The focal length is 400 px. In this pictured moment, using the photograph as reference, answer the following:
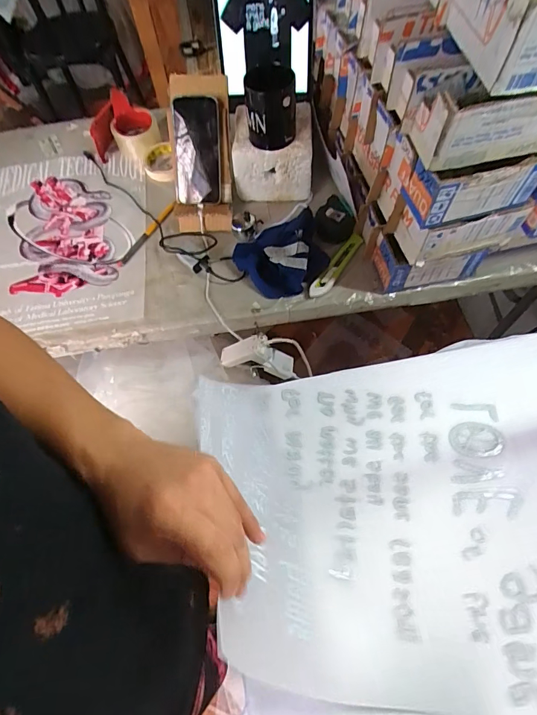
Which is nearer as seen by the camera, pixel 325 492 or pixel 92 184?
pixel 325 492

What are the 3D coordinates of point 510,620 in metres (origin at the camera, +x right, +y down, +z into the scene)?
(0.217, 0.236, 0.357)

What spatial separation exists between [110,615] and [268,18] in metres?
0.863

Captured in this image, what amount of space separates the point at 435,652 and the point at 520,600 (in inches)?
3.66

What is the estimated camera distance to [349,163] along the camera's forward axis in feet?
2.462

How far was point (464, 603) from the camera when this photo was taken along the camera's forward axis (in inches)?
14.30

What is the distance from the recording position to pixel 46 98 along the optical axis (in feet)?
6.837

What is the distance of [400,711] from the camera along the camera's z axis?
33.1 cm

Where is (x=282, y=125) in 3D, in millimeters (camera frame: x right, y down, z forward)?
(24, -414, 709)

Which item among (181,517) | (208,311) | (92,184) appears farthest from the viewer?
(92,184)

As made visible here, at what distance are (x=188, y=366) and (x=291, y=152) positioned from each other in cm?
45.2

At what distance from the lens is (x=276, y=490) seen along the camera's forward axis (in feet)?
1.322

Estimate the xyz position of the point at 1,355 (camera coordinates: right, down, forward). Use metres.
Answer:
(-0.215, -0.001, 0.322)

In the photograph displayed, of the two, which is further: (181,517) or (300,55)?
(300,55)

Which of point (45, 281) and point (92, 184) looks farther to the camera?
point (92, 184)

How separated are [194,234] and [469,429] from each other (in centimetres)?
57.0

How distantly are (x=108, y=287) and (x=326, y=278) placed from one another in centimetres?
39.1

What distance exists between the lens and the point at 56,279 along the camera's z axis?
74.0cm

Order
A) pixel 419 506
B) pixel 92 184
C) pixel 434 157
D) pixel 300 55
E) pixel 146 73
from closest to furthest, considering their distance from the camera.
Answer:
pixel 419 506 → pixel 434 157 → pixel 300 55 → pixel 92 184 → pixel 146 73

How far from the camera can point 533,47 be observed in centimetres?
35.9

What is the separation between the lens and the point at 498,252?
2.295 ft

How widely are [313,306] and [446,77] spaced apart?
1.153 feet

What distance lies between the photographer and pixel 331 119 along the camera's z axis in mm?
752
